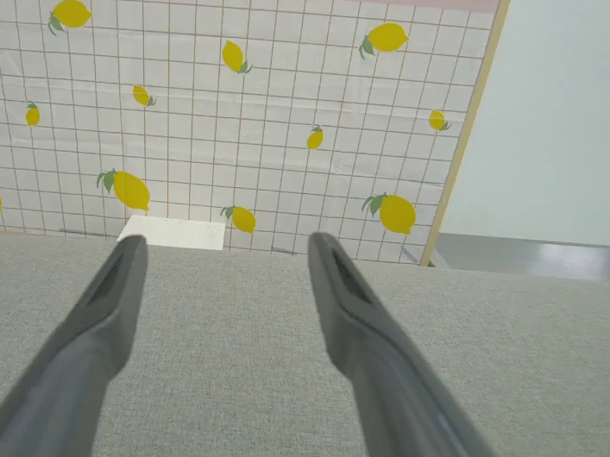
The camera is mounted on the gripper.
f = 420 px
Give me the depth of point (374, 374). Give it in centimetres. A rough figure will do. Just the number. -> 9
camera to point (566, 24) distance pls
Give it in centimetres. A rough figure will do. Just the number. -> 104
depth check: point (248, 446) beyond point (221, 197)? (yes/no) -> no
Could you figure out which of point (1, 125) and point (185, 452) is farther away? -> point (1, 125)
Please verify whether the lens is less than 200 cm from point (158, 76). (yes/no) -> yes
